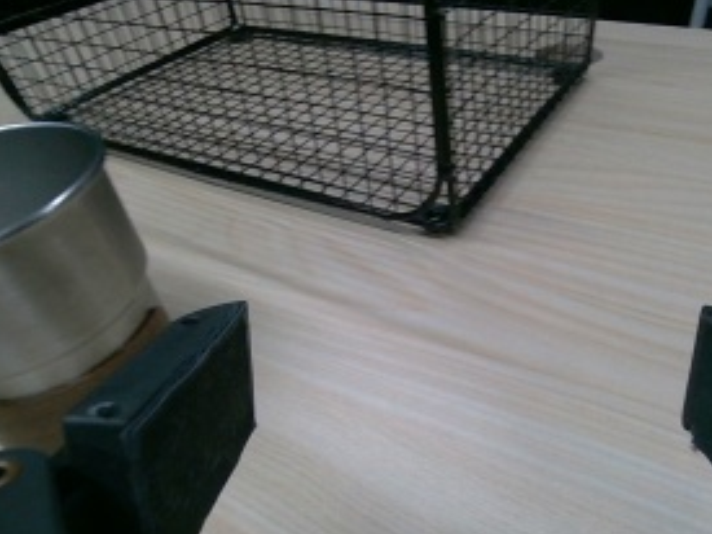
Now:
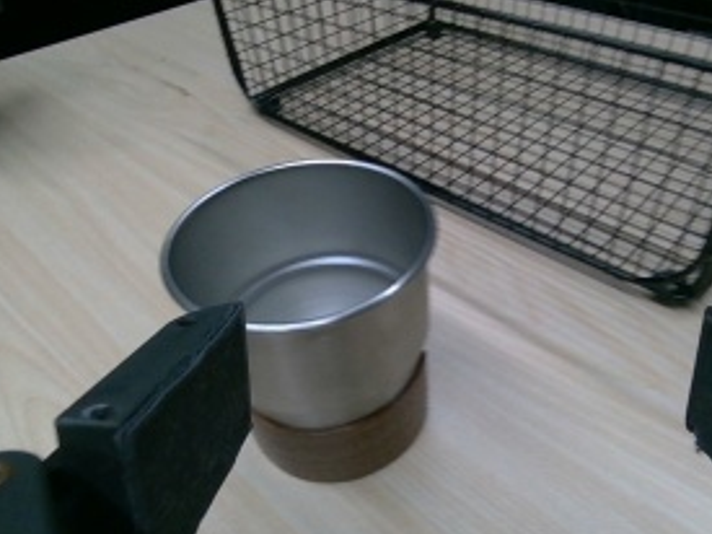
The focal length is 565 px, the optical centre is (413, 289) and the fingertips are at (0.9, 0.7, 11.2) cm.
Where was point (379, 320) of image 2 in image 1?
[50, 241]
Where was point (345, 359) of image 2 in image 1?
[38, 290]
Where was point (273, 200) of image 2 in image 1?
out of view
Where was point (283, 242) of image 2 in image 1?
out of view
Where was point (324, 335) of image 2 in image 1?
out of view
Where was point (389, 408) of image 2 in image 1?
[116, 356]
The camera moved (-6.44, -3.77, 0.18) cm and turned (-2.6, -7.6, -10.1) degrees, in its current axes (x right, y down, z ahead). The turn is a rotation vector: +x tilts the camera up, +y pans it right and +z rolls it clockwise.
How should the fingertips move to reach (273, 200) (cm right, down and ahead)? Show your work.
Match in image 1: out of view, so can't triangulate
Estimated depth ≈ 19.5 cm
Right of the camera = (x - centre x) * depth / focal length = (273 - 413) * 19.5 / 565 = -4.8 cm
Down from the camera = (y - centre y) * depth / focal length = (200 - 289) * 19.5 / 565 = -3.1 cm
Offset = (right, down, depth) - fingertips = (-4.8, -3.1, 19.5) - (0.9, 0.7, 11.2) = (-5.7, -3.8, 8.3) cm
Would the fingertips close on that exact spot? no
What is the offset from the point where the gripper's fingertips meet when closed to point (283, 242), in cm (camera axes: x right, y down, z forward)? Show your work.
Match in image 1: out of view, so can't triangulate
Estimated depth ≈ 20.5 cm
Right of the camera = (x - centre x) * depth / focal length = (283 - 413) * 20.5 / 565 = -4.7 cm
Down from the camera = (y - centre y) * depth / focal length = (242 - 289) * 20.5 / 565 = -1.7 cm
Offset = (right, down, depth) - fingertips = (-4.7, -1.7, 20.5) - (0.9, 0.7, 11.2) = (-5.6, -2.4, 9.3) cm
Would the fingertips close on that exact spot? no
